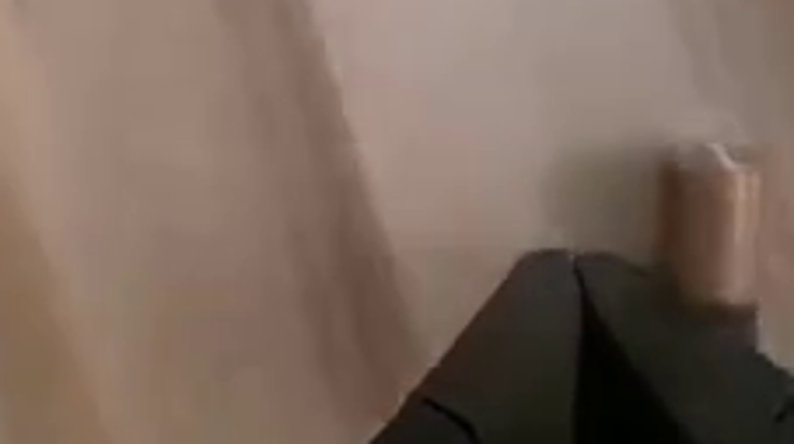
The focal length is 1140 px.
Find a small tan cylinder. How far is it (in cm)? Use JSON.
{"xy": [711, 228], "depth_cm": 11.9}
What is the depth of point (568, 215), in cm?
12.8
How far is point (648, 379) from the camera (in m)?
0.077
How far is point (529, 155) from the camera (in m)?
0.128
